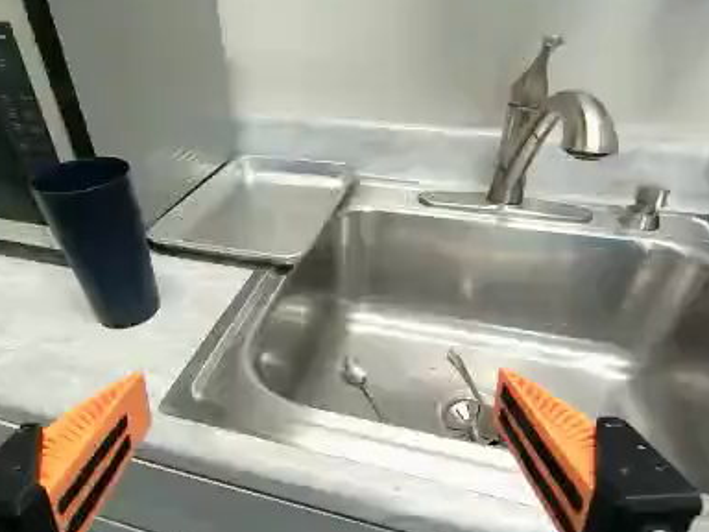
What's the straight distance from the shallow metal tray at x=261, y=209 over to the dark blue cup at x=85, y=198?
approx. 340 mm
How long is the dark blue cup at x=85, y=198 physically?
approx. 180 mm
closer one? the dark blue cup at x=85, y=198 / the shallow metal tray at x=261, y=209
the dark blue cup
